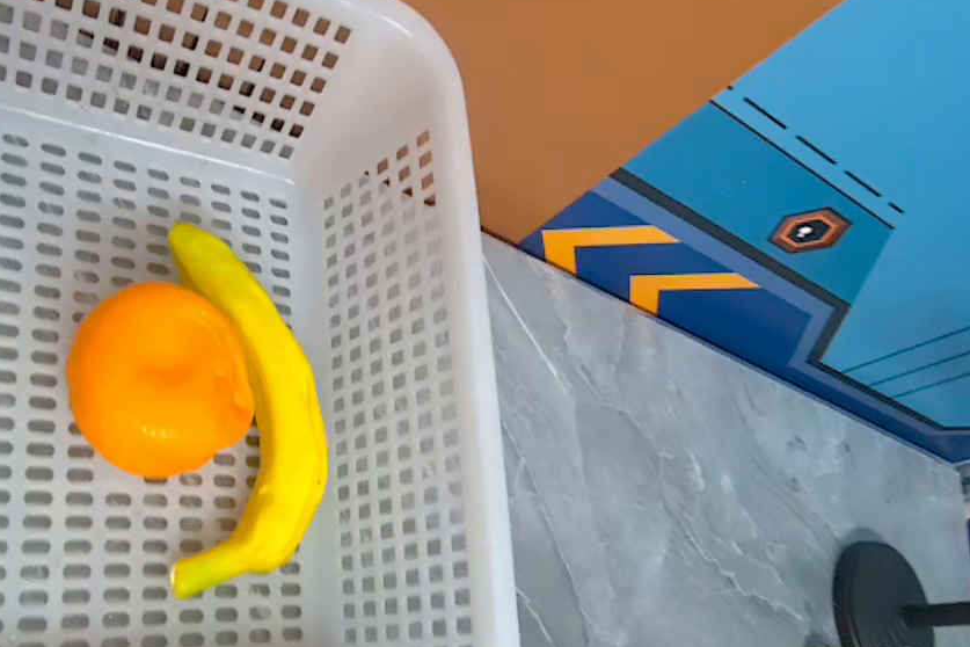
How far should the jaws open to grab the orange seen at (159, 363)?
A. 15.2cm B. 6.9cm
B. 6.9cm
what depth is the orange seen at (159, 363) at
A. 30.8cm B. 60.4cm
A. 30.8cm
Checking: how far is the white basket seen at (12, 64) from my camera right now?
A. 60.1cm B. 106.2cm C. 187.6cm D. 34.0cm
D. 34.0cm
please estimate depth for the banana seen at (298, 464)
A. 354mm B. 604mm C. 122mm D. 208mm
A. 354mm
